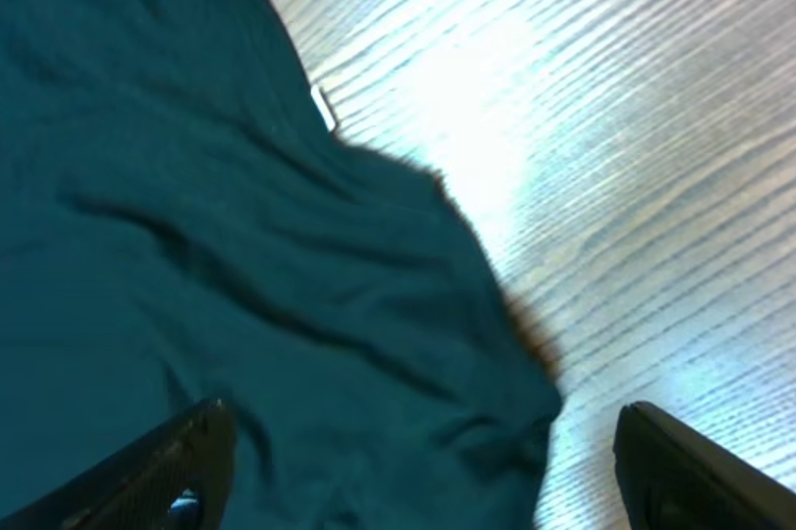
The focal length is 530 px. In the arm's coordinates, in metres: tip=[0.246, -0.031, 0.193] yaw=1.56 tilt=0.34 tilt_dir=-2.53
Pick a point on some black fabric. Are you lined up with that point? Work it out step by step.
Black fabric: pixel (173, 256)
Going straight down, the gripper lands at: (499, 242)
Error right in the picture ≈ -0.206 m
Error up in the picture ≈ -0.016 m
Picture right, in the arm's axes = (cos(yaw), sin(yaw)) = (cos(1.56), sin(1.56)) = (0.011, 1.000)
Picture up, in the arm's axes = (-sin(yaw), cos(yaw)) = (-1.000, 0.011)
Move = error right × picture right + error up × picture up = -0.206 × (0.011, 1.000) + (-0.016) × (-1.000, 0.011) = (0.014, -0.206) m
New position = tip + move = (0.246, -0.031) + (0.014, -0.206) = (0.260, -0.237) m
Length of the move = √(0.014² + (-0.206)²) = 0.206 m
Lined up (within 0.02 m)? 0.206 ≥ 0.02, so no
